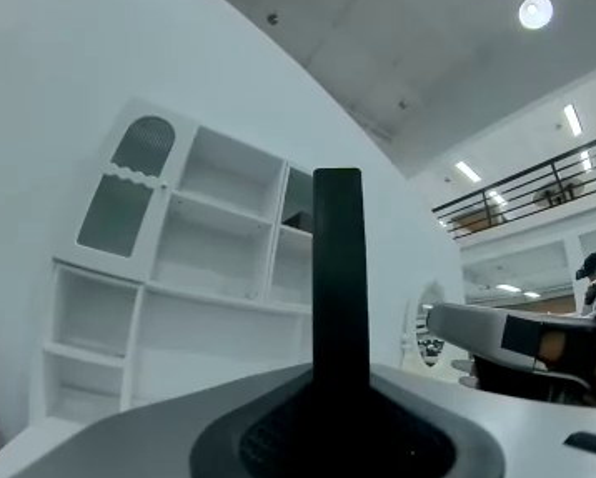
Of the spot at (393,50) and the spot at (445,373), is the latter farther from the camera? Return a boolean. false
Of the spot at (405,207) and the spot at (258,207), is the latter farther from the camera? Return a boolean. false
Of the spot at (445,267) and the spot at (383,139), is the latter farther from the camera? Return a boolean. true
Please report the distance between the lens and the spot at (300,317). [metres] 1.20 meters
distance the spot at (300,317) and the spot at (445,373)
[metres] 1.29 meters
